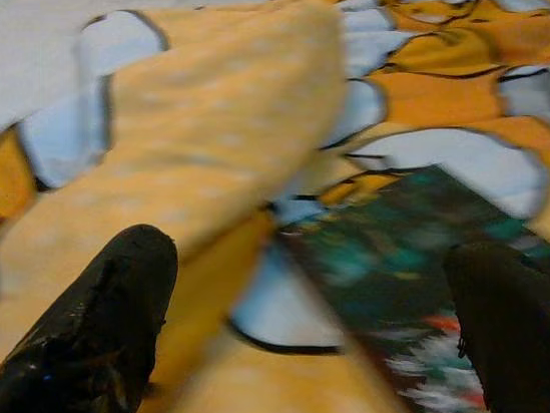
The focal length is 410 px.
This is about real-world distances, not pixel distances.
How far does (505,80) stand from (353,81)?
15.1 cm

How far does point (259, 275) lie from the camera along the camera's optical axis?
0.792 feet

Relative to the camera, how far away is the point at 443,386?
0.173 metres

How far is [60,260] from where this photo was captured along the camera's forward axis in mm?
196

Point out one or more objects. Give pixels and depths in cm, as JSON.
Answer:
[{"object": "book", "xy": [411, 241], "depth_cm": 24.1}]

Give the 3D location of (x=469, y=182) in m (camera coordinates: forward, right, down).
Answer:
(0.281, 0.137, -0.016)

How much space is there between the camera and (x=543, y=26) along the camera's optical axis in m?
0.455

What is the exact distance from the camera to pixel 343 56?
353 millimetres

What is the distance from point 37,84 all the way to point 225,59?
35.7 centimetres

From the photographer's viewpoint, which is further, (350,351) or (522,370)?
(350,351)

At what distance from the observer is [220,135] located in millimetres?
247

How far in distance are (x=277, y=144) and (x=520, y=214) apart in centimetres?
16.2

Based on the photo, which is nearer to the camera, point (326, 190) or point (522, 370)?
point (522, 370)

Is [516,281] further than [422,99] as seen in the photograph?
No

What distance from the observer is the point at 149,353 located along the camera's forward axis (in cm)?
8.2

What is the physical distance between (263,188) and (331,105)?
114mm

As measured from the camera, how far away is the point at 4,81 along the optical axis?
540mm

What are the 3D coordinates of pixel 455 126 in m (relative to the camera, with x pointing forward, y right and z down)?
(0.341, 0.153, -0.067)
